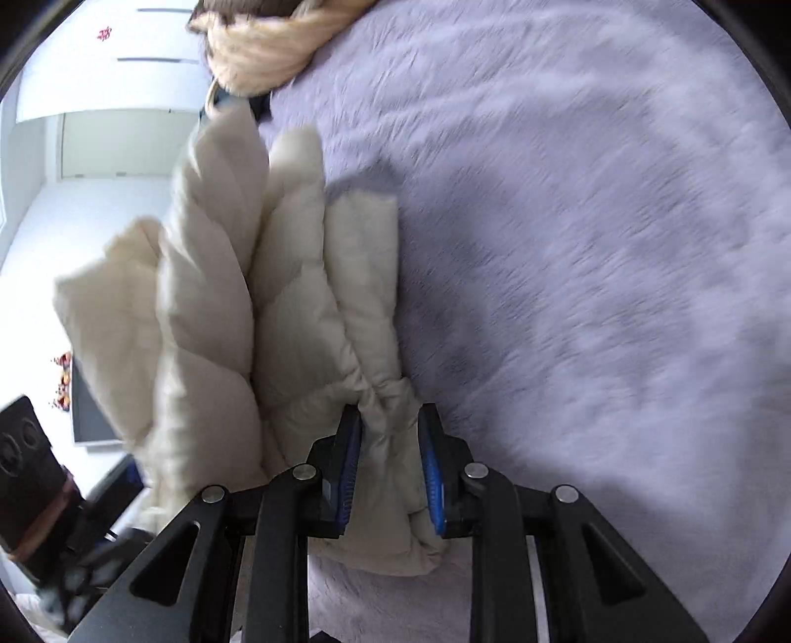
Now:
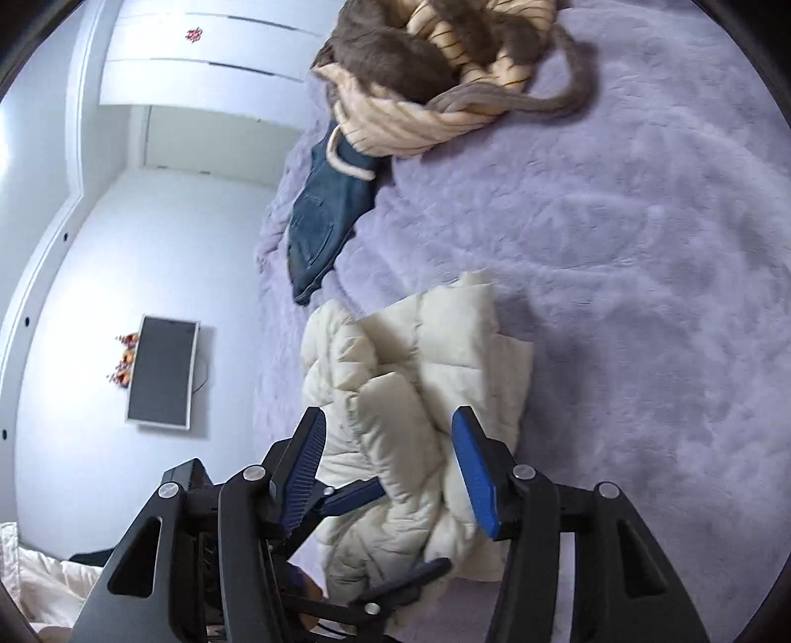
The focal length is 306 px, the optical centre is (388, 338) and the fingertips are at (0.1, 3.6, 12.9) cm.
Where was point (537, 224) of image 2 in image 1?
[397, 73]
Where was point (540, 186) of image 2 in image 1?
[402, 43]
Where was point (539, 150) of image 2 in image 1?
[399, 18]
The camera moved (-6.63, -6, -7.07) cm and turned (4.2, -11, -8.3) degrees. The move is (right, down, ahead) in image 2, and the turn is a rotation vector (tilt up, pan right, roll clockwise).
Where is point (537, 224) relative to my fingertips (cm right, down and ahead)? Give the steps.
In image 1: (397, 73)
Lens distortion: too large to triangulate
Depth ≈ 22.0 cm
Right of the camera ≈ 12.3 cm
Down from the camera ≈ -9.5 cm
From the fingertips = (right, down, depth) - fingertips = (12.3, -9.5, 22.0) - (0.1, 3.6, 12.9) = (12.2, -13.1, 9.1) cm
Between the fingers? no
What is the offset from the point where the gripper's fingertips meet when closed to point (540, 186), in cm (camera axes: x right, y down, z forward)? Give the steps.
In image 1: (402, 43)
Lens distortion: too large to triangulate
Depth ≈ 21.6 cm
Right of the camera ≈ 13.1 cm
Down from the camera ≈ -13.1 cm
From the fingertips = (right, down, depth) - fingertips = (13.1, -13.1, 21.6) - (0.1, 3.6, 12.9) = (13.0, -16.7, 8.7) cm
Between the fingers? no
